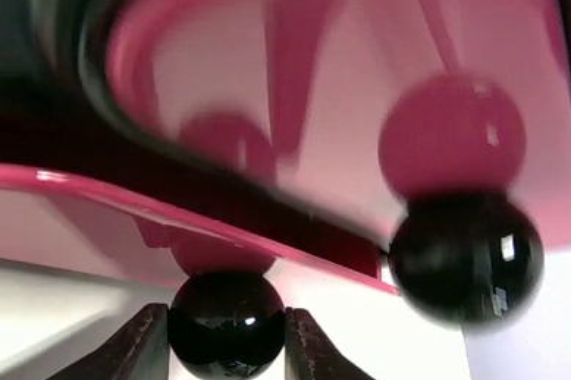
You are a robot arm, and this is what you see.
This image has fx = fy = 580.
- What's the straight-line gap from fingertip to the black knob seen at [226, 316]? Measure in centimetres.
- About 1.0 centimetres
